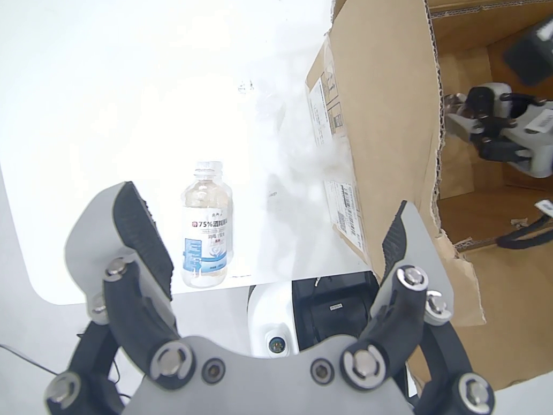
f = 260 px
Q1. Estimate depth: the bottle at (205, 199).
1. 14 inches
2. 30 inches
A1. 1

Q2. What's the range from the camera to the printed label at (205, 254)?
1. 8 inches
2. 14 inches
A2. 2

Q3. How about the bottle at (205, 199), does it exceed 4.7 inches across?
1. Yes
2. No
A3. 2

